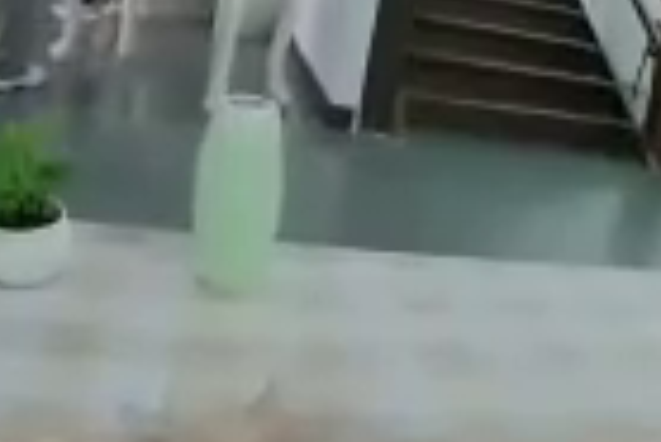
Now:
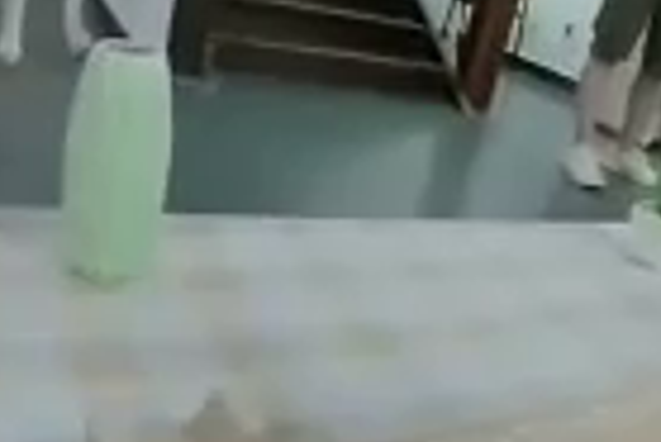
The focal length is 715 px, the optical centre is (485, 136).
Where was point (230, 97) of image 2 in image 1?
[419, 151]
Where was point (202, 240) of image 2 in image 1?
[319, 265]
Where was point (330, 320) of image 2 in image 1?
[413, 339]
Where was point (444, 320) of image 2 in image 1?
[522, 348]
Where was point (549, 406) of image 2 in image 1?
[597, 431]
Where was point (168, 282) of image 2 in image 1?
[282, 297]
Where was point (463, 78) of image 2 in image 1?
[651, 133]
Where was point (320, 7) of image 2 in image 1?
[510, 65]
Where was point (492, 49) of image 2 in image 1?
out of view
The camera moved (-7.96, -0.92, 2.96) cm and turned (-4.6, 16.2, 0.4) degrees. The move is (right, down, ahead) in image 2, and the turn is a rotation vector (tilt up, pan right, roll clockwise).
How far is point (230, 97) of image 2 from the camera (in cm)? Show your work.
In image 1: (419, 151)
Lens distortion: too large to triangulate
Depth by eye ≈ 251.1 cm
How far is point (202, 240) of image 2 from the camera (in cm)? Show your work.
In image 1: (319, 265)
Lens distortion: too large to triangulate
Depth by eye ≈ 43.4 cm
